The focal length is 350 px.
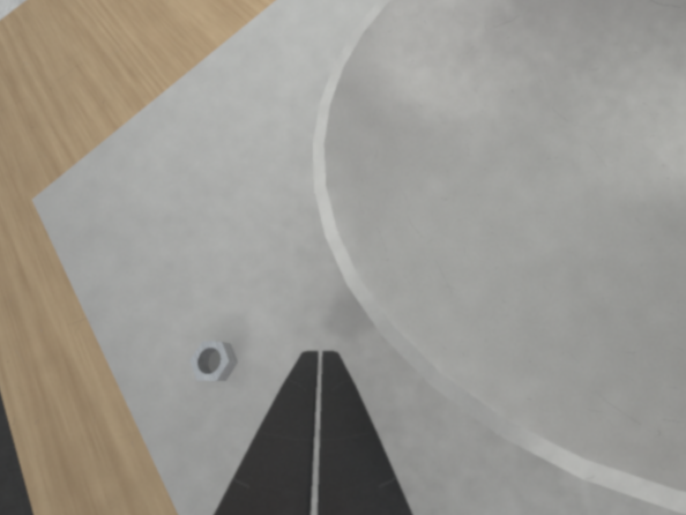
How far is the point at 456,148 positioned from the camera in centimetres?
12.8

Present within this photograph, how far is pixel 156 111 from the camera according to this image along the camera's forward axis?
0.175m

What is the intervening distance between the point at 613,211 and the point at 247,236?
125 mm

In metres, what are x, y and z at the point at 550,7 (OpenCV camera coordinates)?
(0.069, -0.083, 0.118)

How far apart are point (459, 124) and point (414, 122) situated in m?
0.018

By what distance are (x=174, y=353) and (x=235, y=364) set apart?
0.026m

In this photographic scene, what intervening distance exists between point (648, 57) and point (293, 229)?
13.1 cm

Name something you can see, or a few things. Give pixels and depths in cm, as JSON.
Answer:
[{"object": "nut", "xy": [203, 362], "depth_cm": 12.3}]

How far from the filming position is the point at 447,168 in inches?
4.98

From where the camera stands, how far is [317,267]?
130 mm

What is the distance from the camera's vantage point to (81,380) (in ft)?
0.441

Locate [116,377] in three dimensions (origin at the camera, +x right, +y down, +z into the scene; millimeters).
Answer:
(-86, 45, 132)

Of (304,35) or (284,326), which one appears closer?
(284,326)

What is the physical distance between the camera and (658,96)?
0.384 feet

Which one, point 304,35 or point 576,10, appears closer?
point 576,10

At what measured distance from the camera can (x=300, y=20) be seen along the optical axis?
175mm

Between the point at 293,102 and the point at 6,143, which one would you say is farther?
the point at 6,143

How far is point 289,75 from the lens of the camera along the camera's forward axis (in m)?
0.164
